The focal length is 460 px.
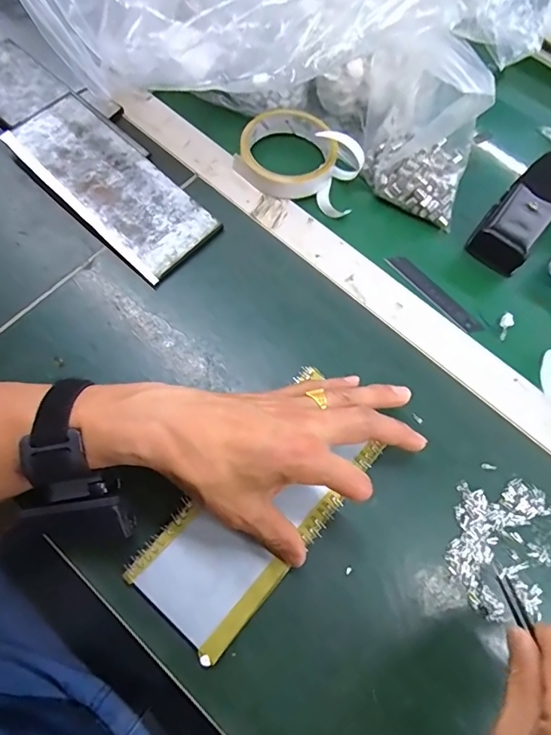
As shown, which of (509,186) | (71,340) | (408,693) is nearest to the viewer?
(408,693)

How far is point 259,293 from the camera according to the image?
0.40 metres

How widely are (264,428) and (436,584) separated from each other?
0.17m

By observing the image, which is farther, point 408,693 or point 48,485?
point 408,693

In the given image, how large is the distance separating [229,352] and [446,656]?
10.32 inches

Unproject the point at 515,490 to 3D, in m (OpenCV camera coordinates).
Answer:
(0.180, 0.092, 0.359)

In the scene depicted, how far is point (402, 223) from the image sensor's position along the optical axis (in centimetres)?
44.5

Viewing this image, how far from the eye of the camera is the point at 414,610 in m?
0.32

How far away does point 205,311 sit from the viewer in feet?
1.25

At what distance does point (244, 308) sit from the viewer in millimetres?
389

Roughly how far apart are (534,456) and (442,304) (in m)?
0.14

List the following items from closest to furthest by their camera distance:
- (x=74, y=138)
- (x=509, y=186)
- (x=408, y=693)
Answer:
(x=408, y=693), (x=74, y=138), (x=509, y=186)

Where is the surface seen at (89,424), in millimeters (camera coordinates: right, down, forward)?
(-108, 33, 263)

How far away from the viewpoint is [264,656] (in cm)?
30.4

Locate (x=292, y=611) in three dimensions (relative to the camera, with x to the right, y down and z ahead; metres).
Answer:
(0.011, 0.165, 0.315)

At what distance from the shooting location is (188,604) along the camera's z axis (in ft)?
0.99

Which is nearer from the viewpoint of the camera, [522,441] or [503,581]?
[503,581]

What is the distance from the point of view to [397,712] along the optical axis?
306 millimetres

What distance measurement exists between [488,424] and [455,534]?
3.67 inches

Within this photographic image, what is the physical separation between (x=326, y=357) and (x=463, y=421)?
120 millimetres

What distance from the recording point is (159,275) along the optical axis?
38.9 cm

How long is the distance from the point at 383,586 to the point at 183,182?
378 mm
